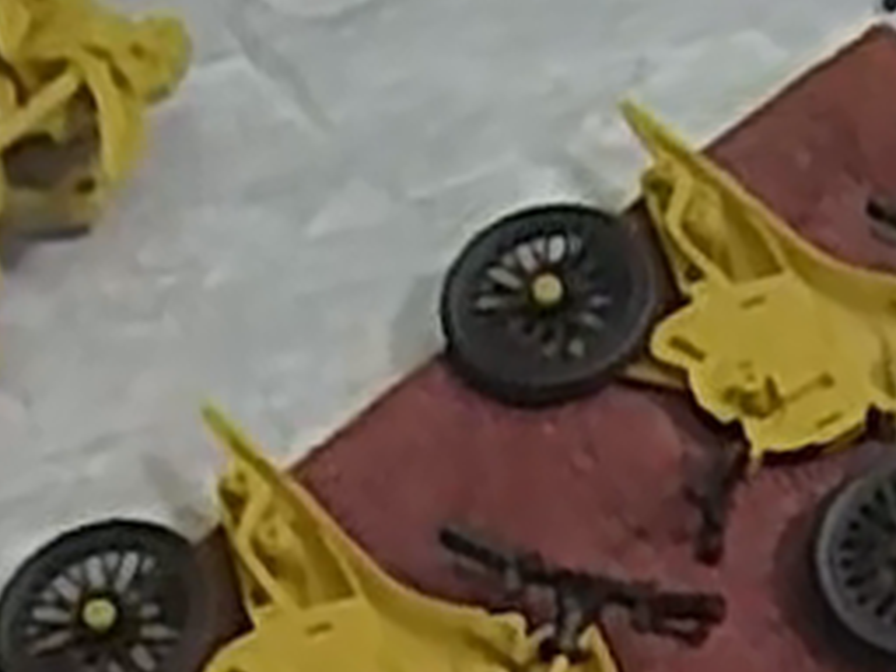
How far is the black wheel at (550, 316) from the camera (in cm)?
42.9
